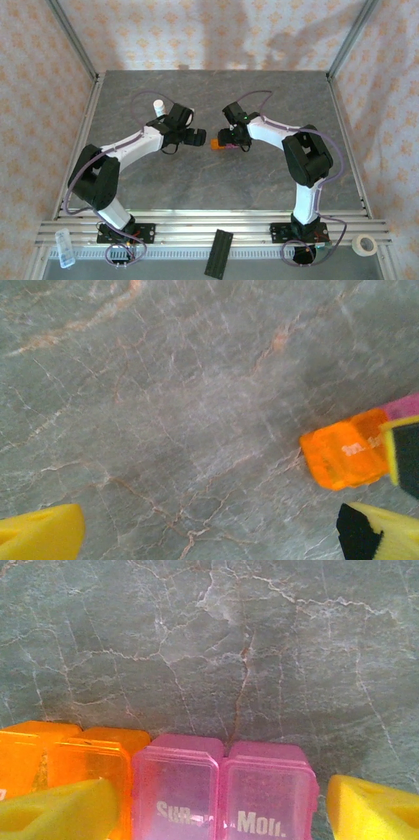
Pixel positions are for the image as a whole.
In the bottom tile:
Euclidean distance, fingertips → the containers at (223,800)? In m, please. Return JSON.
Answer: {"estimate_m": 0.007}
